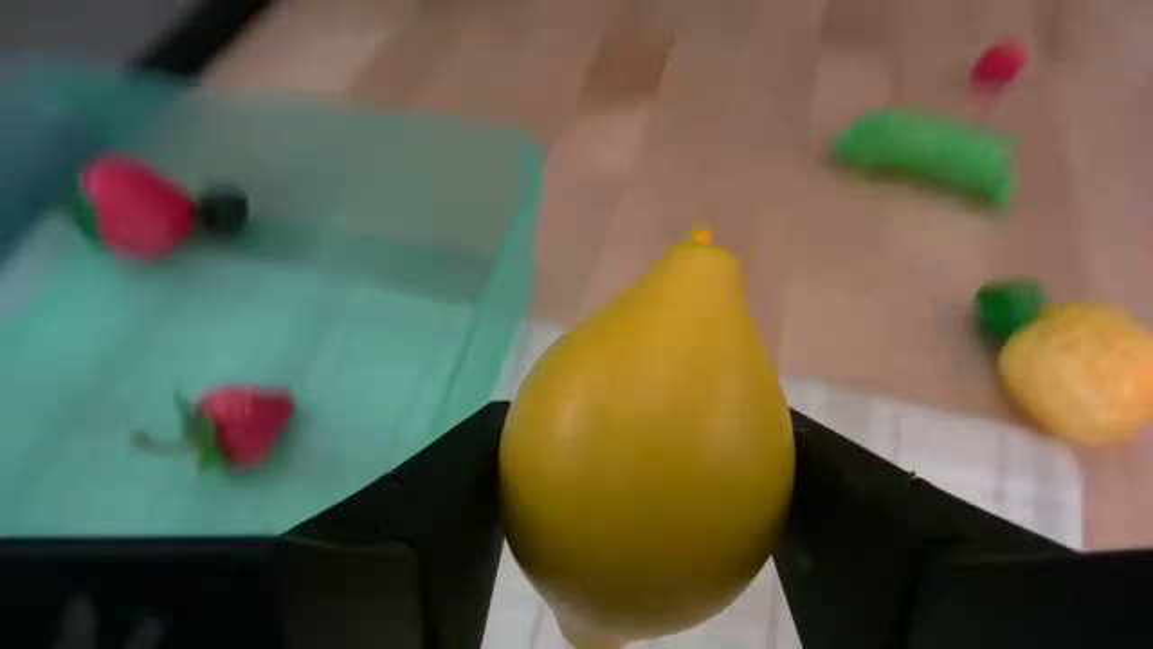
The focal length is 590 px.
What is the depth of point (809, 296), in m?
0.282
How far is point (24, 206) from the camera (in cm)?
28.0
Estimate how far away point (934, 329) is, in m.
0.271
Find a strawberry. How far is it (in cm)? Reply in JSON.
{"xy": [238, 417], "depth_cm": 21.3}
